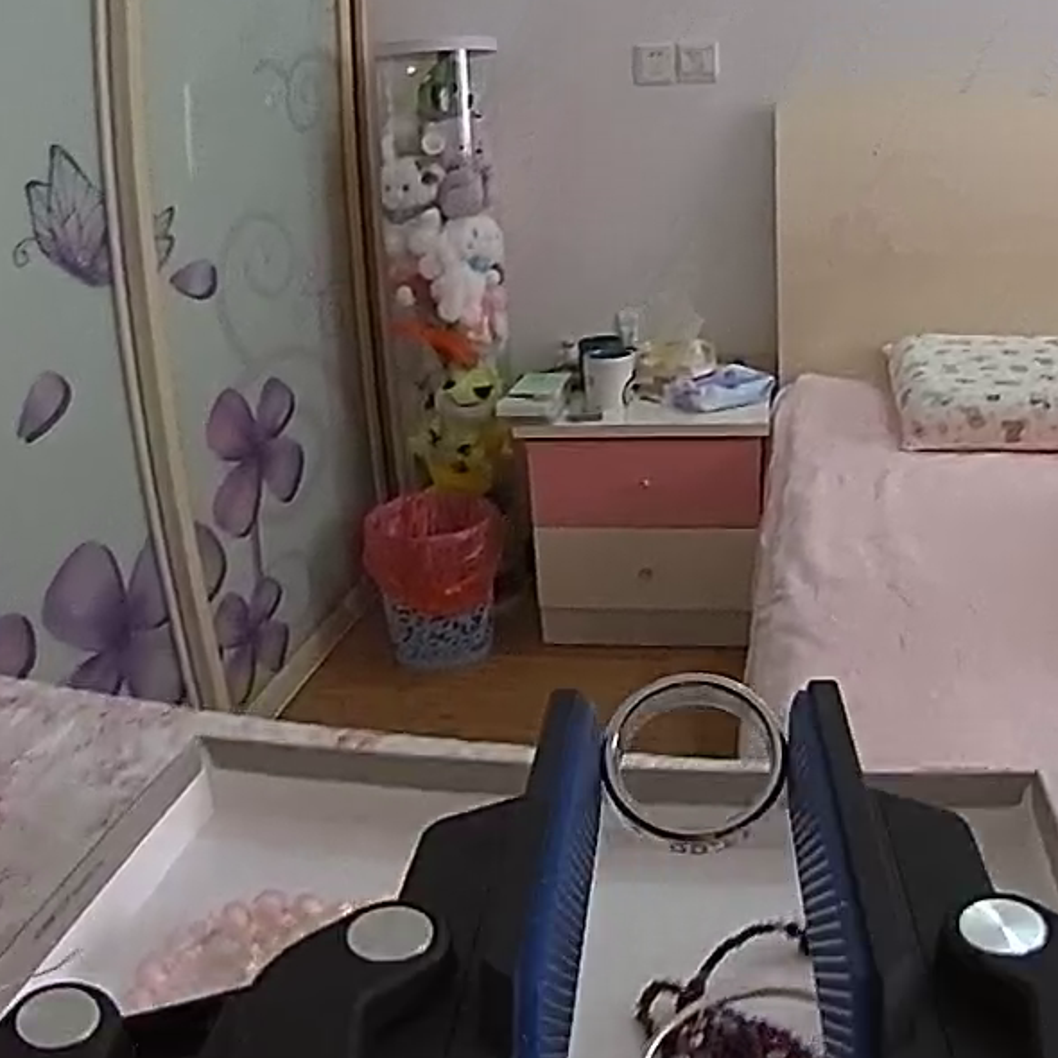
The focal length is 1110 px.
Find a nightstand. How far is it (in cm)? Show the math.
Location: (642, 511)
Endpoints: (640, 643), (643, 403)
Apparent span = √((643 - 640)² + (643 - 403)²) = 240 px
True span ≈ 46.2 cm
Depth = focal length · true span / apparent span = 1110 · 46.2 / 240 = 213.7 cm
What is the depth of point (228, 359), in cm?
175.0
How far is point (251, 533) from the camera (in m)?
1.828
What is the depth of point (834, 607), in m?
1.280
